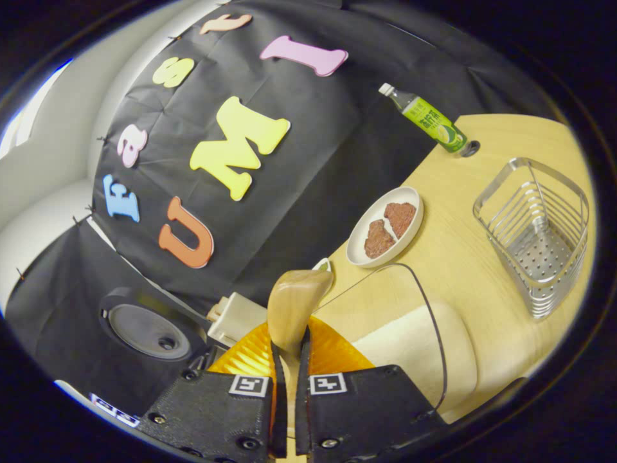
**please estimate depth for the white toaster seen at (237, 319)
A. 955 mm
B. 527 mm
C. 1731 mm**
B

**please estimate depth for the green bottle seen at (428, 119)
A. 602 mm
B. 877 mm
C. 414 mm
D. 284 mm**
D

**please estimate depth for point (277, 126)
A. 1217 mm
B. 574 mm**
B

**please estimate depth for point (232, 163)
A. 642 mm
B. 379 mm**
A

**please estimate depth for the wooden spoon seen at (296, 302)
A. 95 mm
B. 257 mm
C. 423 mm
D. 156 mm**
A

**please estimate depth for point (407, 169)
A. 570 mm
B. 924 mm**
A

